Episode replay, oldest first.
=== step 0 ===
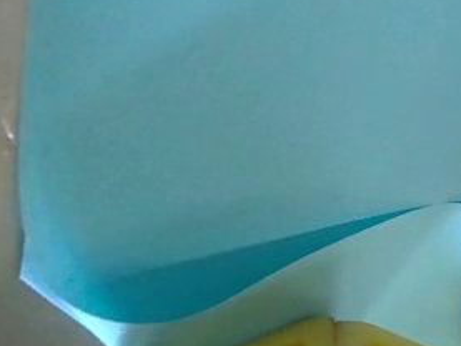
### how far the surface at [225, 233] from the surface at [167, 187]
Around 0.01 metres.

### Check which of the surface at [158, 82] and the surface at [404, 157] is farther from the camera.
The surface at [404, 157] is further away.

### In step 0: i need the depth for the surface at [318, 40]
About 0.07 metres.

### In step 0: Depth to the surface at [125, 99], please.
0.06 metres.

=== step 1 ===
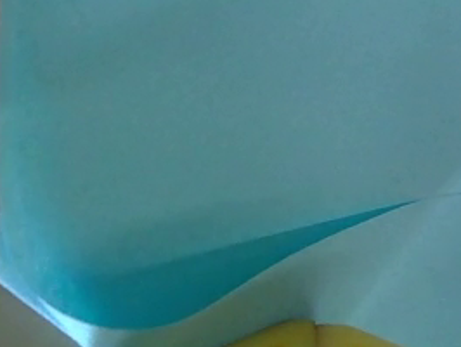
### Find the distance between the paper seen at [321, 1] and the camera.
I'd say 0.07 metres.

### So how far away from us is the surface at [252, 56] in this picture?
I'd say 0.07 metres.

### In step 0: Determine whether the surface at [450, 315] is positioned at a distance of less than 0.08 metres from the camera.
No

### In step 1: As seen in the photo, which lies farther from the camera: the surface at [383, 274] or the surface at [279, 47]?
The surface at [383, 274] sits farther back.

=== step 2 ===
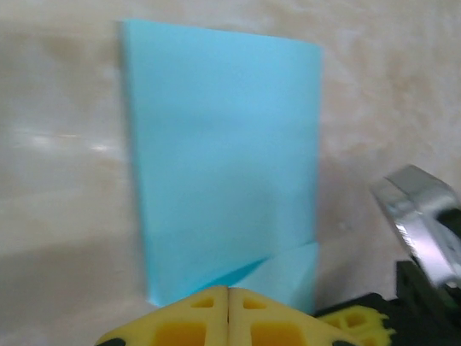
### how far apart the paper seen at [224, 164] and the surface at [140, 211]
Close to 0.04 metres.

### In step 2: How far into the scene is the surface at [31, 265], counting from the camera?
Around 0.10 metres.

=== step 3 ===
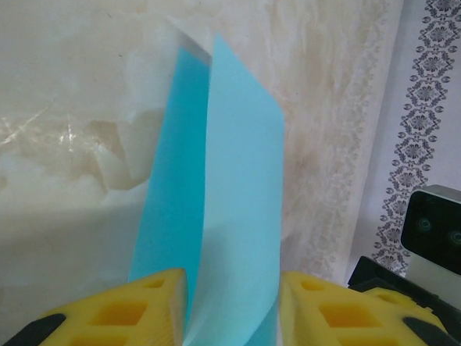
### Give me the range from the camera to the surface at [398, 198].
It's roughly 0.63 metres from the lens.

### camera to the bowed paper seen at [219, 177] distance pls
The camera is 0.12 metres from the bowed paper seen at [219, 177].

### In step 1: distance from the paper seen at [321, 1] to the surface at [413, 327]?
approx 0.06 metres

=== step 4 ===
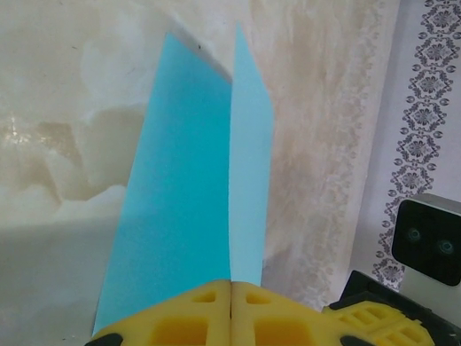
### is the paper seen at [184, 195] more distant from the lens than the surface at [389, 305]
No

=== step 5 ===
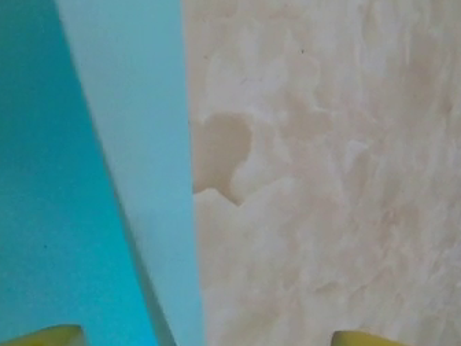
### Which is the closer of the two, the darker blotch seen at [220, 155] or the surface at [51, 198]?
The surface at [51, 198], I think.

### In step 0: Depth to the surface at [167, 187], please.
0.07 metres or so.

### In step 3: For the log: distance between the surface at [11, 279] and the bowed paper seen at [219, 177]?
Best guess: 0.07 metres.

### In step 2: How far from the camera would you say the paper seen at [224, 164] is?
Roughly 0.14 metres.

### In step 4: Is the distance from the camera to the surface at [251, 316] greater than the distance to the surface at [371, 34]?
No

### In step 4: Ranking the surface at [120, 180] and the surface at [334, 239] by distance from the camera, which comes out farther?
The surface at [334, 239] is the more distant one.

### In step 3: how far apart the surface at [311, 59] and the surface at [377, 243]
Around 0.55 metres.

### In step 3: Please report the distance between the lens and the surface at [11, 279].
Close to 0.07 metres.

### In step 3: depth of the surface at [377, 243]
Around 0.65 metres.

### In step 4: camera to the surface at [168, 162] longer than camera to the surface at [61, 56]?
Yes

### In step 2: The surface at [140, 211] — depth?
That's 0.12 metres.

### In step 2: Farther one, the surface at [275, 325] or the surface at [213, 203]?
The surface at [213, 203], by depth.

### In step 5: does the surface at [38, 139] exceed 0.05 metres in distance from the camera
Yes

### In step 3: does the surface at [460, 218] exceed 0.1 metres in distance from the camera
Yes

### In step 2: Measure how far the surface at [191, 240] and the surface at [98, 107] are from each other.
About 0.06 metres, straight-line.

